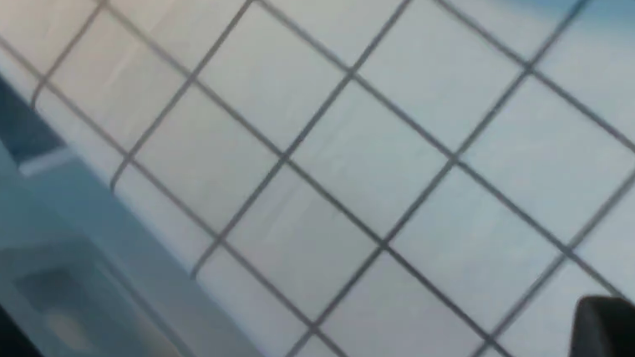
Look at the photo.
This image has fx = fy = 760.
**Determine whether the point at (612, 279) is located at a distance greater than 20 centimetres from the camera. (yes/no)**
Yes

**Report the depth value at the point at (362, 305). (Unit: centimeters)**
27.5

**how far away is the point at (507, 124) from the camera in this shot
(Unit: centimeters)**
25.9

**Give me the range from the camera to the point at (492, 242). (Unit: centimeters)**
26.1

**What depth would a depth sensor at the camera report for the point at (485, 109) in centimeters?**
26.2

